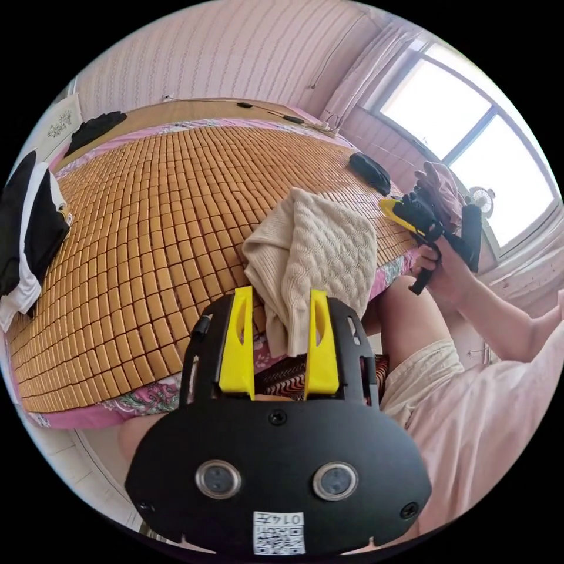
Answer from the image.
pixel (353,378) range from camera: 64 mm
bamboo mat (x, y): (147,223)
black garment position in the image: (370,167)
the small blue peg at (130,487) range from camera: not in this picture
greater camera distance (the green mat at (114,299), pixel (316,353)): no green mat in view
